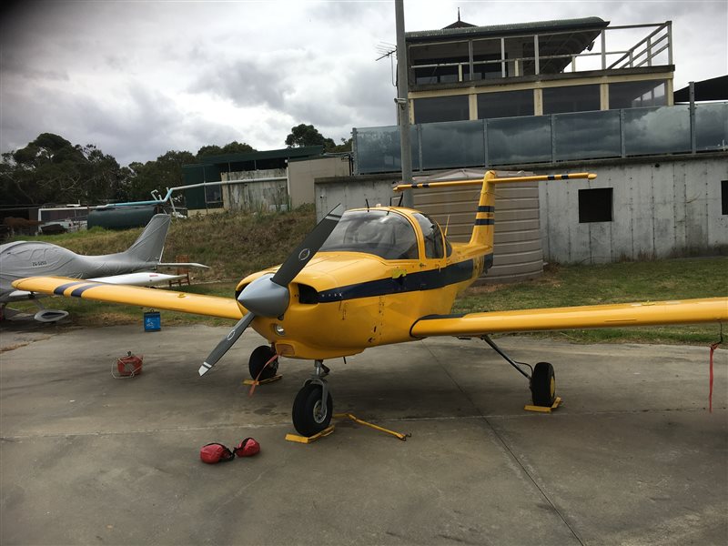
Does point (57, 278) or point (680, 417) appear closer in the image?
point (680, 417)

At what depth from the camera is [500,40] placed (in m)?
23.7

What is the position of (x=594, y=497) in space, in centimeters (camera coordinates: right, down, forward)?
(166, 161, 371)

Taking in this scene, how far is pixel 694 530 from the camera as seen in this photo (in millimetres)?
3285

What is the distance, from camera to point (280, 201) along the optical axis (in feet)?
95.1

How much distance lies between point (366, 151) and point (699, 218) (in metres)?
10.5

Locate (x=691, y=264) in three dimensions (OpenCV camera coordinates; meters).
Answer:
(9.46, -0.25, 14.93)

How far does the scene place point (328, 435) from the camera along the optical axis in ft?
16.4

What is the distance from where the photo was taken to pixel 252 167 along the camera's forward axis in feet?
126

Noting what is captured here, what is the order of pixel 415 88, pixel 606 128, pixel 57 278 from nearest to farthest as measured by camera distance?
pixel 57 278 → pixel 606 128 → pixel 415 88

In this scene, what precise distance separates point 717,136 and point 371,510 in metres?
17.6

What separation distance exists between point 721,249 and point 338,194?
39.6 ft

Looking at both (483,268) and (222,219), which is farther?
(222,219)

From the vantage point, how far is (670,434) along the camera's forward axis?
4.77 meters

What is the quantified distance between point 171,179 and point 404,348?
2534 inches

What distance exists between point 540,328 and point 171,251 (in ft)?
63.3

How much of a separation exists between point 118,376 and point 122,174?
75.3 meters

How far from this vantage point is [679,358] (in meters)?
7.11

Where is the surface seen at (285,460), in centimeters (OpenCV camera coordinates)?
(-68, 162, 445)

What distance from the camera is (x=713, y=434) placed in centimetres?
473

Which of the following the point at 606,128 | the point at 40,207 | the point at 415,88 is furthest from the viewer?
the point at 40,207

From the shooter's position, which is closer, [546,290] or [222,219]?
[546,290]

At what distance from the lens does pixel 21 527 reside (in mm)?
3543
